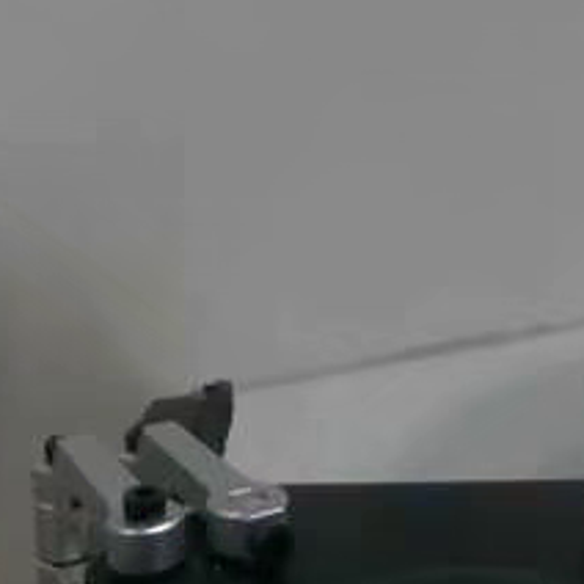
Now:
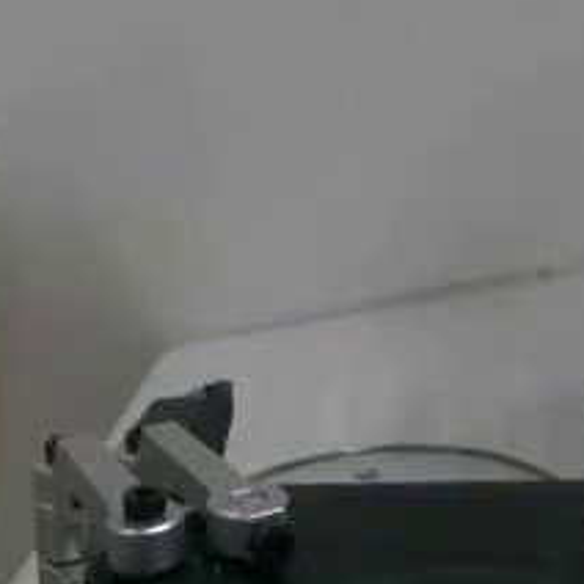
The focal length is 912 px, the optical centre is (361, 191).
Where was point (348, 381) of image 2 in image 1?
[346, 442]
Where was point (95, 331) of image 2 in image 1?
[88, 390]
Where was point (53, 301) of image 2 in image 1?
[47, 359]
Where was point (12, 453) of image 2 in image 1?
[2, 514]
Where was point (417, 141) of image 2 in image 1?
[413, 199]
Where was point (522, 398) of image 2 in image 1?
[522, 461]
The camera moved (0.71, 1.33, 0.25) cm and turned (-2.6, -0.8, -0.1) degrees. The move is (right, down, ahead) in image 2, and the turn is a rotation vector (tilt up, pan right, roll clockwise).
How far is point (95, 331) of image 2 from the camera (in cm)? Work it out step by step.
Match in image 1: (88, 390)
Lens distortion: small
Without the rotation = (88, 390) rotated by (2.6, 0.8, 0.1) degrees = (104, 346)
Shift in y = 346 − 331 = 15 px
Pixels from centre = 346 − 191 = 155 px
Depth = (focal length × move down − pixels from centre × move ahead) ÷ shift = (912 × 1.33 − 155 × 0.25) ÷ 15 = (1212.96 − 38.75) ÷ 15 = 1174.21 ÷ 15 = 78.3 cm
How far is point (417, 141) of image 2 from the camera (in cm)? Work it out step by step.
Match in image 1: (413, 199)
Lens distortion: small
Without the rotation = (413, 199) rotated by (2.6, 0.8, 0.1) degrees = (426, 158)
Shift in y = 158 − 141 = 17 px
Pixels from centre = 158 − 191 = -33 px
Depth = (focal length × move down − pixels from centre × move ahead) ÷ shift = (912 × 1.33 − (-33) × 0.25) ÷ 17 = (1212.96 − (-8.25)) ÷ 17 = 1221.21 ÷ 17 = 71.8 cm
